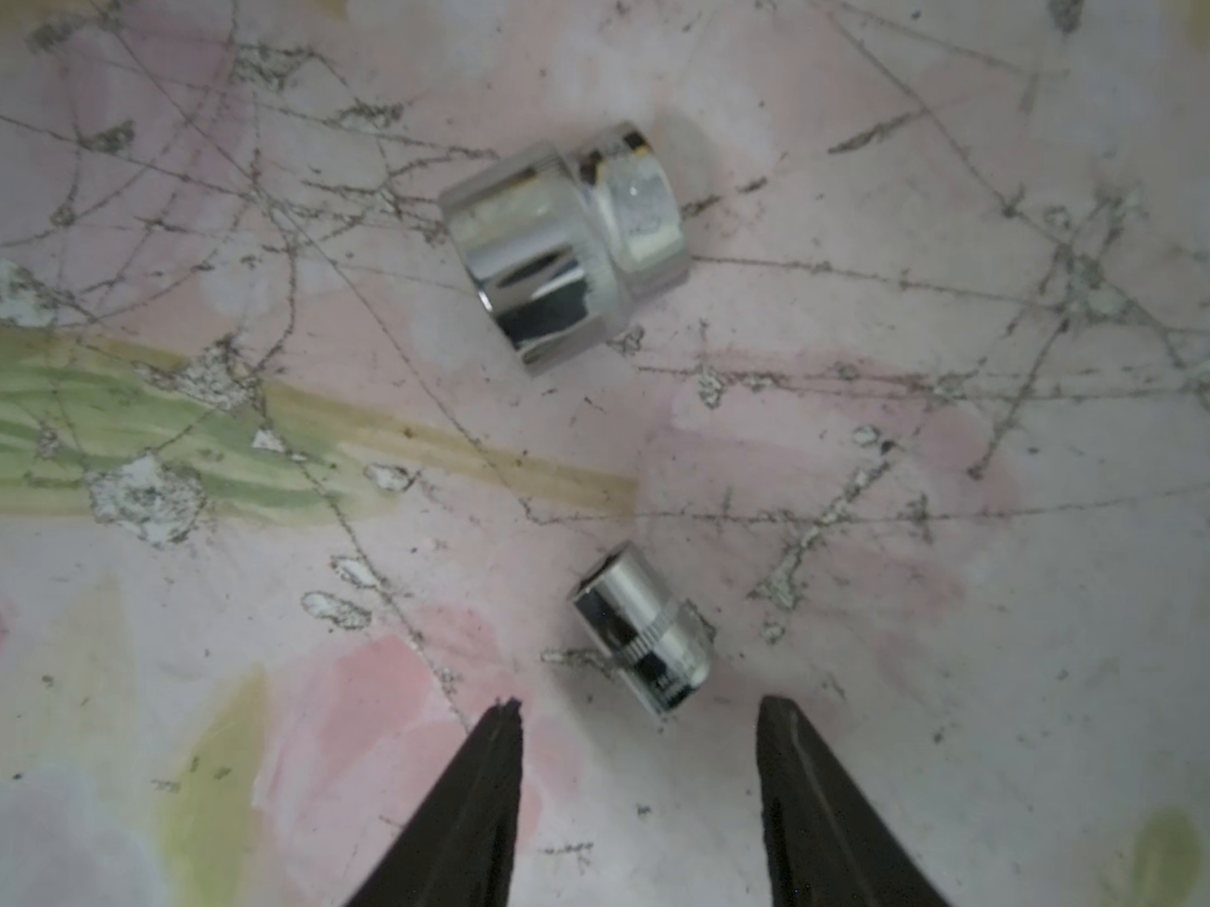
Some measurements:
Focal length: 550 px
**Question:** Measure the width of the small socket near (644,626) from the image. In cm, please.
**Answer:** 1.6 centimetres

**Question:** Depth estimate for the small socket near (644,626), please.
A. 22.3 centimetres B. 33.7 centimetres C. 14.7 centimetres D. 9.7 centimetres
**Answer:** D.

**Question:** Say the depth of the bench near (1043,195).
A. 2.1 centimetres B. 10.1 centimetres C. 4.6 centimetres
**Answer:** B.

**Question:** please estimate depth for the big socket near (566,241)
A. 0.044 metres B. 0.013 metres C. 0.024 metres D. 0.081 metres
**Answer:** D.

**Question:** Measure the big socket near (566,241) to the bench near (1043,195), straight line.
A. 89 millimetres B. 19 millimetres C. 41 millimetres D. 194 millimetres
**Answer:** A.

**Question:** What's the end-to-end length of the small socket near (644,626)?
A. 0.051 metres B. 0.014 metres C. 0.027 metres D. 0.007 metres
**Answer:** C.

